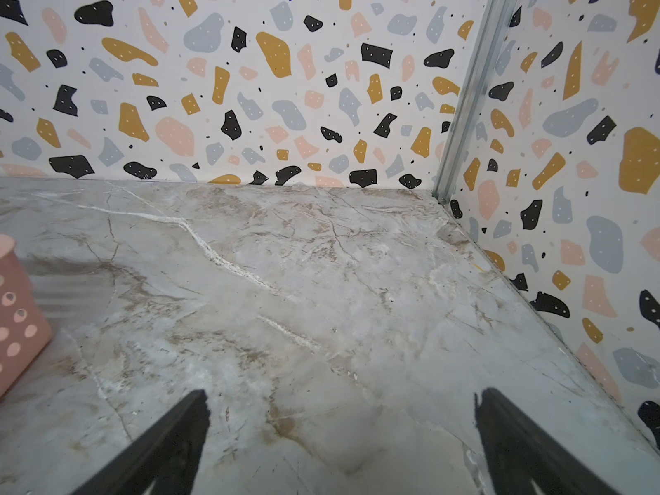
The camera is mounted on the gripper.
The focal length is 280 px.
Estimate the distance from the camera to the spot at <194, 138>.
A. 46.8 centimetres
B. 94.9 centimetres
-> A
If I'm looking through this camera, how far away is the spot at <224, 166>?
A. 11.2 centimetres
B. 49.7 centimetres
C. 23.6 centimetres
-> B
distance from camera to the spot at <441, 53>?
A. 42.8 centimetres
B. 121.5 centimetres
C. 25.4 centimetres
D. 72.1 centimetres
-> A
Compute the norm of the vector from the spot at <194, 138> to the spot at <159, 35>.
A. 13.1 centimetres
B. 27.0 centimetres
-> A
